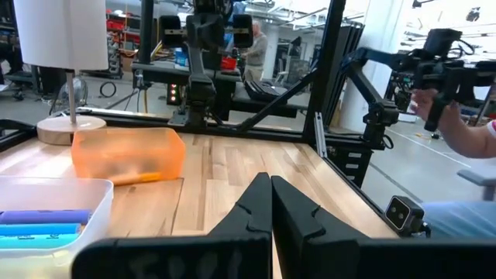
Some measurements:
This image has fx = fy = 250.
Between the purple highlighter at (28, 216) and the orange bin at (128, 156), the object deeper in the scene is the orange bin.
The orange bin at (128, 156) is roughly 97 mm across.
